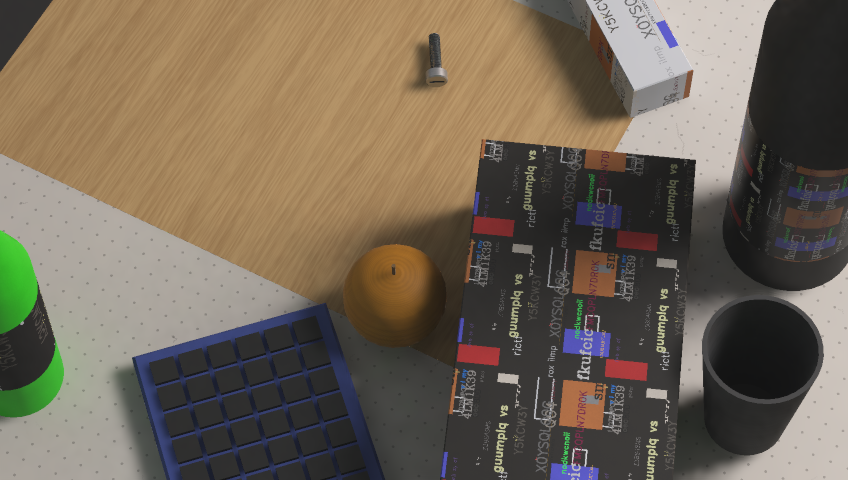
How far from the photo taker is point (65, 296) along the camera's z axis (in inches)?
61.88

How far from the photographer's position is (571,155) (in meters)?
1.52

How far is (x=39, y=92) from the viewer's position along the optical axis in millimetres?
1648

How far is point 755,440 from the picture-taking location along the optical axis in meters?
1.49

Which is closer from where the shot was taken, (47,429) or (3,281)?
(3,281)

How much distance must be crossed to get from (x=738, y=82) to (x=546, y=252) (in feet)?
0.80

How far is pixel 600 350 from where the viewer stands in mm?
1456

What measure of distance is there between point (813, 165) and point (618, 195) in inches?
5.34

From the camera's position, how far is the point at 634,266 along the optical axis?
1484 millimetres

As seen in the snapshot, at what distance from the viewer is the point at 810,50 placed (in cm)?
135.8

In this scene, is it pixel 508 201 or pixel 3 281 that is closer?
pixel 3 281

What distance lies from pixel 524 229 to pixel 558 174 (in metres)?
0.05

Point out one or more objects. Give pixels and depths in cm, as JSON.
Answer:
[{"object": "bolt", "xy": [436, 70], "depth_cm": 163.7}]

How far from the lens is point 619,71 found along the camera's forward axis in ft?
5.32

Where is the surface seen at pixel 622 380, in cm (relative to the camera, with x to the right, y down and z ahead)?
(12.0, 8.5, 144.6)

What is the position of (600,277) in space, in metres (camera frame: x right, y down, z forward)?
(0.109, 0.023, 1.481)

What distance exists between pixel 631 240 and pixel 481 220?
0.09 m
